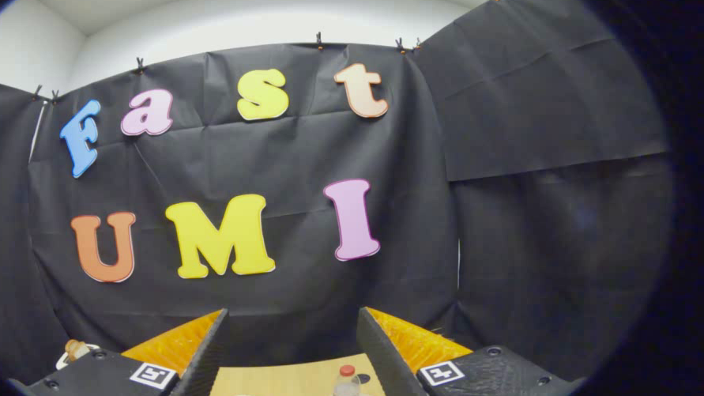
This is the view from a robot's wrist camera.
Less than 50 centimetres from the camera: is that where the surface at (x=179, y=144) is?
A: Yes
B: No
B

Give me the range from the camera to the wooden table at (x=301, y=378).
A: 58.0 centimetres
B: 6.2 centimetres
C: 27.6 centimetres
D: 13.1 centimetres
A

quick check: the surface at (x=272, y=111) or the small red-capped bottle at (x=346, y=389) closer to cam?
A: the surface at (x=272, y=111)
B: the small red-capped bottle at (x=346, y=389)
B

